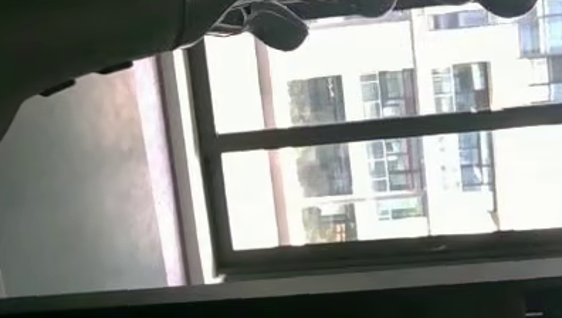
Comparing the surface at (57, 195) with the surface at (318, 108), the nearer to the camera is the surface at (57, 195).
The image puts the surface at (493, 200) at a depth of 9.2 ft.
Of the surface at (274, 254) and the surface at (54, 111), the camera is closer to the surface at (54, 111).
The surface at (521, 146) sits 8.9 ft from the camera.
